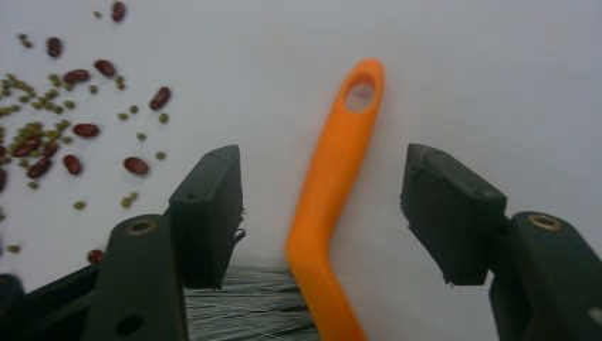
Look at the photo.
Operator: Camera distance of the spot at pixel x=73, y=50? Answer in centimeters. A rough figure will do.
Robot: 22 centimetres
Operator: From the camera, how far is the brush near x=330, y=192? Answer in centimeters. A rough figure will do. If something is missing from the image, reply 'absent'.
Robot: 15 centimetres
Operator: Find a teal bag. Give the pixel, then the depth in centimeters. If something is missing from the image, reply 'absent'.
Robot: absent
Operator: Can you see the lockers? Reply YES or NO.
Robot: NO
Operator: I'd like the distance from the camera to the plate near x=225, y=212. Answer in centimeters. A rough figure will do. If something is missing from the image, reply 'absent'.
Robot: absent
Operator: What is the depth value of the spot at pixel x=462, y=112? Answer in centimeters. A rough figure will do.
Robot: 17 centimetres
